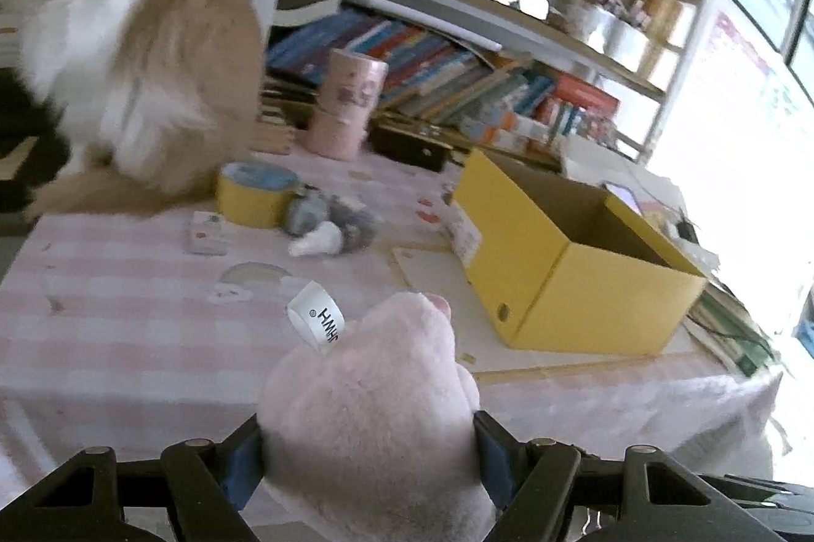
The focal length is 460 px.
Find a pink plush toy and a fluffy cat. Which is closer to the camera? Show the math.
Pink plush toy: at (370, 453), depth ≈ 11.1 cm
Fluffy cat: at (141, 45), depth ≈ 33.7 cm
Compare the depths: 11.1 < 33.7
Answer: pink plush toy
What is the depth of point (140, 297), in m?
0.33
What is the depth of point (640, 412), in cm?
46.9
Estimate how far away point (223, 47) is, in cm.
39.1
